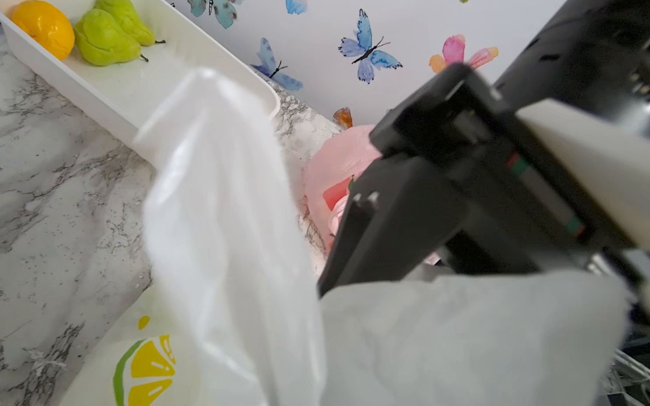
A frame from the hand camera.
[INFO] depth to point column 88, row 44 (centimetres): 39
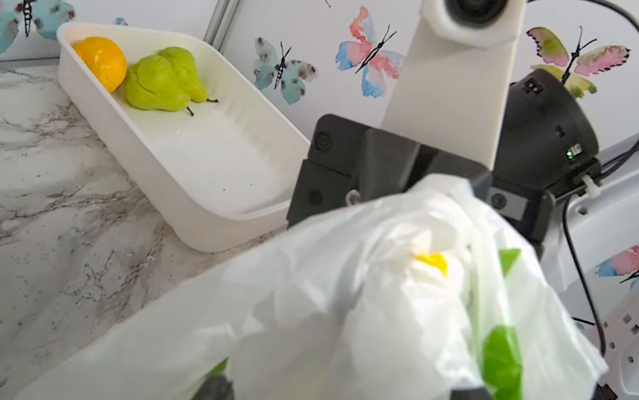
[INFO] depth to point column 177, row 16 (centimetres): 78
